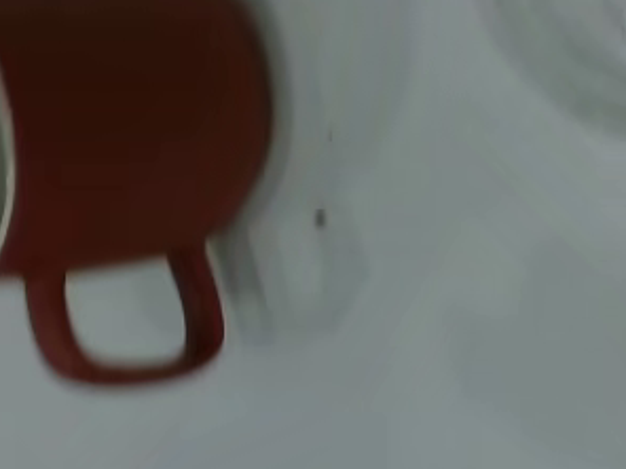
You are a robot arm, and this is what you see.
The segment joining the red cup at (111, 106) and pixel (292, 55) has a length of 62mm.
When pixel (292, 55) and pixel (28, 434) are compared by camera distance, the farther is pixel (28, 434).
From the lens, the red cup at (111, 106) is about 320mm away.
